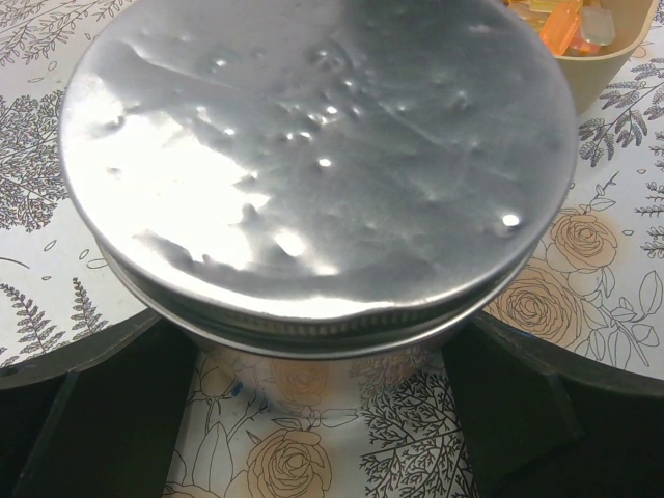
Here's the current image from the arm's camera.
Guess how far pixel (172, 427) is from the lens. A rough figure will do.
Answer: Roughly 12 centimeters
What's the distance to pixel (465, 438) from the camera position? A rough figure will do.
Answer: Roughly 12 centimeters
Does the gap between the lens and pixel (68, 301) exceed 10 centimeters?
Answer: Yes
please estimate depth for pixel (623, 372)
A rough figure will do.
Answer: Roughly 8 centimeters
